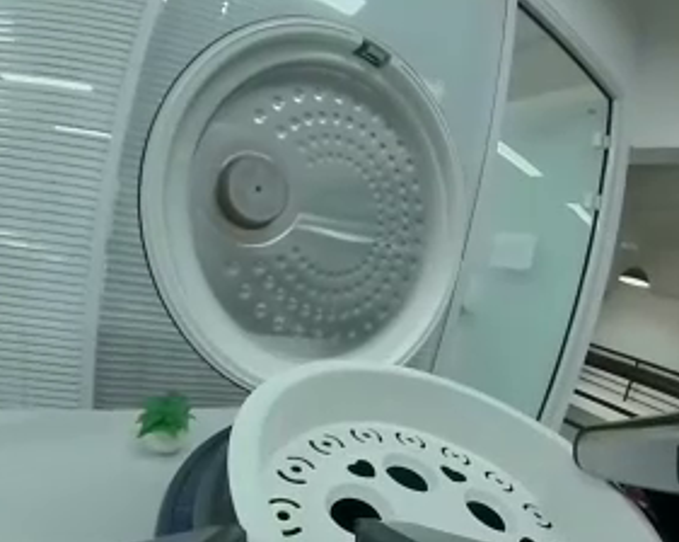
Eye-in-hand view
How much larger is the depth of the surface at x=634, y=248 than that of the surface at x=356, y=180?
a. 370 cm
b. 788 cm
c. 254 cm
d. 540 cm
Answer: a. 370 cm
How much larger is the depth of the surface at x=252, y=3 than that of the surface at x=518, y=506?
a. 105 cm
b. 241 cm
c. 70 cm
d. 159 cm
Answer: c. 70 cm
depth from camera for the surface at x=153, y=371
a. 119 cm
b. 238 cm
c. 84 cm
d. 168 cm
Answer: c. 84 cm
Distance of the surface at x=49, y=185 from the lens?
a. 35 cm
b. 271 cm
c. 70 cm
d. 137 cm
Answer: c. 70 cm
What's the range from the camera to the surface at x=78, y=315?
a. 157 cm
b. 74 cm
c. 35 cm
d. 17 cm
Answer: b. 74 cm
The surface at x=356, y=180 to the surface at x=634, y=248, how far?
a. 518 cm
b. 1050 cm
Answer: a. 518 cm
